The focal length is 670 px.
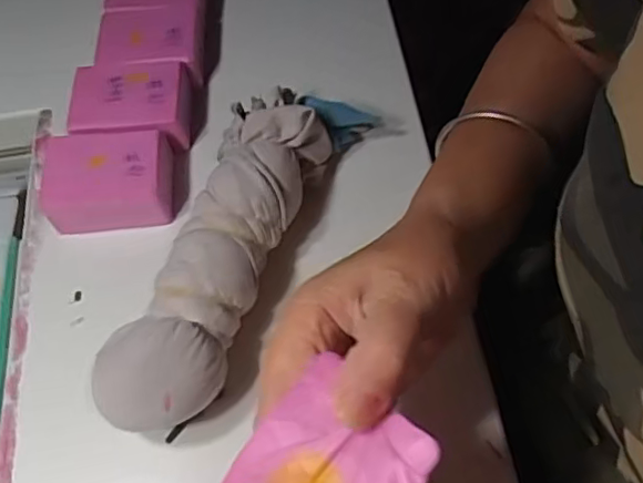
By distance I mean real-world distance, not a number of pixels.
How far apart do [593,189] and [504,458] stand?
14.0 cm

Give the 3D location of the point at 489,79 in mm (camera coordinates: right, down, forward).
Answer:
(95, -91, 375)

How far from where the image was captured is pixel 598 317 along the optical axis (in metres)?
0.289

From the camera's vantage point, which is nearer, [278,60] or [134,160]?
[134,160]

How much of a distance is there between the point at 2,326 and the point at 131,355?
0.119 m

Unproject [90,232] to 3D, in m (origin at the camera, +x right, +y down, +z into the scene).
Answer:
(-0.145, -0.006, 0.418)

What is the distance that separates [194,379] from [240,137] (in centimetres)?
14.8

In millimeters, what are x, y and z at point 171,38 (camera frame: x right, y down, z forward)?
(-102, -138, 451)

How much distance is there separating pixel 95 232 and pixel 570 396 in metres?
0.293

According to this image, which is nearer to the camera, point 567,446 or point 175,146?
point 567,446

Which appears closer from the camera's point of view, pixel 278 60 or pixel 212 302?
pixel 212 302

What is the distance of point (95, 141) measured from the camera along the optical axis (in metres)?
0.409

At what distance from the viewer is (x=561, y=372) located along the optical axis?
1.159 feet

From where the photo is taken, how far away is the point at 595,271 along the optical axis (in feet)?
0.938

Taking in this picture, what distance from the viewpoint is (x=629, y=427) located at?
280mm

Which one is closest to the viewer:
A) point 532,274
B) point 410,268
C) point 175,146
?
point 410,268

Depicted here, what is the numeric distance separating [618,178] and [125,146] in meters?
0.277

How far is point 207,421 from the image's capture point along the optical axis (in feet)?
1.148

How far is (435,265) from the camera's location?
25.5 centimetres

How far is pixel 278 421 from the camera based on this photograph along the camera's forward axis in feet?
0.751

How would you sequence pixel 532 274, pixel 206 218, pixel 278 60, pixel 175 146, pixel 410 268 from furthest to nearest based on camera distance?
pixel 278 60
pixel 175 146
pixel 532 274
pixel 206 218
pixel 410 268

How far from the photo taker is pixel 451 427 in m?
0.341

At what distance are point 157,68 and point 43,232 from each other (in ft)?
0.421
